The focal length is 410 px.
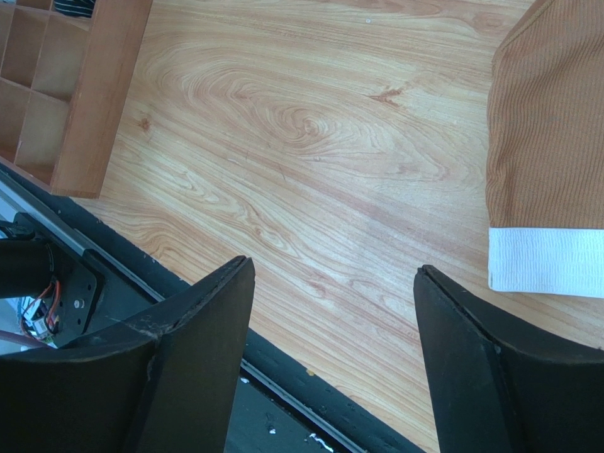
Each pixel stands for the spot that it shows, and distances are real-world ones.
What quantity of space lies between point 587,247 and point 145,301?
0.370m

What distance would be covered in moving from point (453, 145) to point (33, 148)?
44.2cm

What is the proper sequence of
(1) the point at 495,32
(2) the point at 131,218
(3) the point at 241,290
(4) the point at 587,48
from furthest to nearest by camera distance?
(2) the point at 131,218, (1) the point at 495,32, (4) the point at 587,48, (3) the point at 241,290

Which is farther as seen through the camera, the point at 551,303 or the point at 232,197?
the point at 232,197

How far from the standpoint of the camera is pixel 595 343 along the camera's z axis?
201mm

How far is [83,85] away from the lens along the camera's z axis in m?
0.407

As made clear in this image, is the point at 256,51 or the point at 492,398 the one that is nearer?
the point at 492,398

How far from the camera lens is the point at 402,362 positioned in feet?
0.854

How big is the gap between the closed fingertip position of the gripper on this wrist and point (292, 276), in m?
0.165

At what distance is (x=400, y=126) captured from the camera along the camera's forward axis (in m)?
0.269

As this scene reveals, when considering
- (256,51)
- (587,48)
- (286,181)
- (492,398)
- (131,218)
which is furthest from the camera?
(131,218)

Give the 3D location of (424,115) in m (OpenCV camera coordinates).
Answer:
(0.081, -0.073, 0.260)

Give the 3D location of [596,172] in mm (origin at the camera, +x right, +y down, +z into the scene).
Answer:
(154, -28, 199)

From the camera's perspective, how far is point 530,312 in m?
0.219

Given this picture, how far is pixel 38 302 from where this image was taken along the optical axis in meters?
0.493

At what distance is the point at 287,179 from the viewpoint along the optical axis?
31.9 centimetres

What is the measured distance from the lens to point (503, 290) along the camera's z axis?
0.716ft

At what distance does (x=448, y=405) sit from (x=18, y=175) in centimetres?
64.3

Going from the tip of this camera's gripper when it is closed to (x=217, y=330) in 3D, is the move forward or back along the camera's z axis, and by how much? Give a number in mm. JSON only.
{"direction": "back", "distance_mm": 38}

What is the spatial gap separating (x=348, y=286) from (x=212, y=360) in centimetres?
18.7

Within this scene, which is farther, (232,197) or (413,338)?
(232,197)

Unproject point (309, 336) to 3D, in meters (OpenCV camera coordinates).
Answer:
(0.006, 0.082, 0.301)

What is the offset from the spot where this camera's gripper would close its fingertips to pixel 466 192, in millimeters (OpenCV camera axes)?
(91, -37, 93)

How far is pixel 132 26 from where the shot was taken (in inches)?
16.54

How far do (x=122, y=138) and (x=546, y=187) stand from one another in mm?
404

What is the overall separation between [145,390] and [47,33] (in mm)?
496

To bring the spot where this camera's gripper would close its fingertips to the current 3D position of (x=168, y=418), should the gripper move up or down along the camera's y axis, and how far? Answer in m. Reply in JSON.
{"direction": "down", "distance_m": 0.021}
